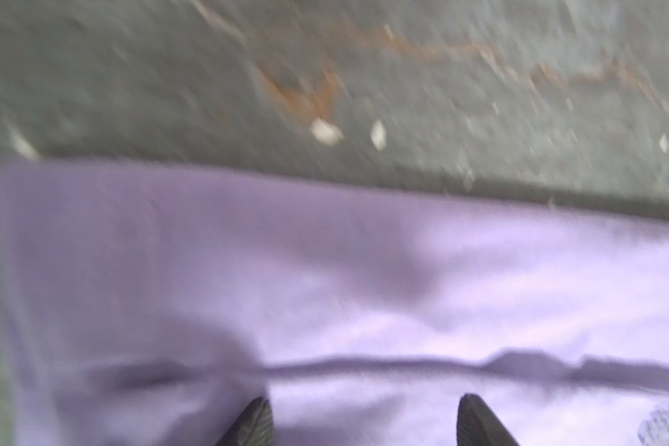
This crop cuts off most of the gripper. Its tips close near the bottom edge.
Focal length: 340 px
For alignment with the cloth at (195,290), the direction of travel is left.
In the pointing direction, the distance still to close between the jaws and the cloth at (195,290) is 7 mm.
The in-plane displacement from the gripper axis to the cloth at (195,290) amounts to 41 mm to the left and 37 mm up.
